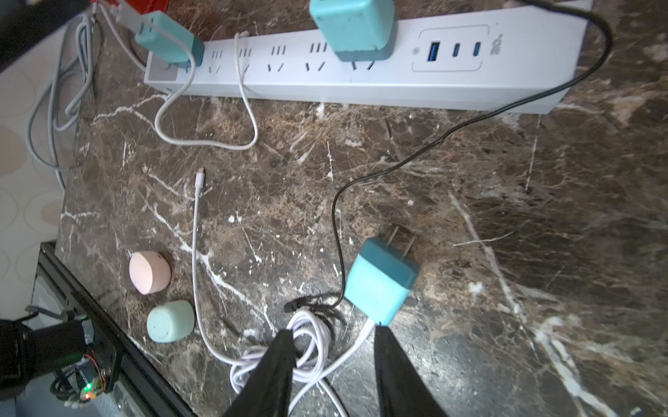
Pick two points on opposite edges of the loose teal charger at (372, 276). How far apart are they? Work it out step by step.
True size: about 4.0 cm
Opposite edges: (353, 264), (406, 298)
Size in pixels = sqrt((406 - 353)^2 + (298 - 264)^2) = 63 px
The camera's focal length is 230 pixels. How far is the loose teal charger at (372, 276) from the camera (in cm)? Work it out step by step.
Distance = focal length * true size / size in pixels = 230 * 4.0 / 63 = 14.6 cm
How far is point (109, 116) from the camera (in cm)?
41.6
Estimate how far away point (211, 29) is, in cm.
29.9
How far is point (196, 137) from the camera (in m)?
0.300
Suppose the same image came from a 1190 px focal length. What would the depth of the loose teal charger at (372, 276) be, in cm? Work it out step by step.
Distance = focal length * true size / size in pixels = 1190 * 4.0 / 63 = 75.6 cm
